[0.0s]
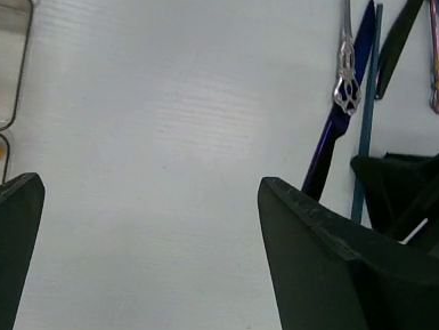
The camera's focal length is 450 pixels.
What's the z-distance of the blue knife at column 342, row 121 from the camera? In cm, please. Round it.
38

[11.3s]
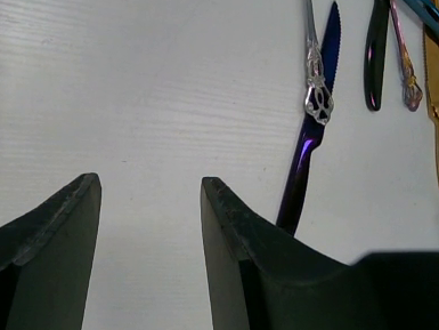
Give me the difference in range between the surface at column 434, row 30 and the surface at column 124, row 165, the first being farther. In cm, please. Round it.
9

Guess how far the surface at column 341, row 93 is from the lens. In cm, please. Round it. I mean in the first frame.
38

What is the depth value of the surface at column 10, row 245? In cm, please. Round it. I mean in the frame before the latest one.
12

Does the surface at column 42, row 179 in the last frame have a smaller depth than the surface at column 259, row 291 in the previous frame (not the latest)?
yes

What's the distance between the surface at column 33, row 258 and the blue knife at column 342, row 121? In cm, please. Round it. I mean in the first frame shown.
26

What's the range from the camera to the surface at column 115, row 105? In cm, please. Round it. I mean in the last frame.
30

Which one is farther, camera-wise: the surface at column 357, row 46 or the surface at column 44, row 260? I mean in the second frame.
surface at column 357, row 46

